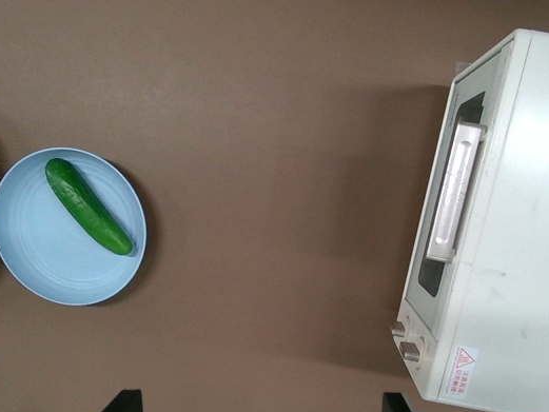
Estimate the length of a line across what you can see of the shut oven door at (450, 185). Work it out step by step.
True size ≈ 28.5 cm
Endpoints: (417, 313), (482, 62)
Size in pixels = √((482 - 417)² + (313 - 62)²) = 259 px
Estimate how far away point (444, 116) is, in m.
0.530
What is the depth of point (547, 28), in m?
0.532
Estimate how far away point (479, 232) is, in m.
0.373
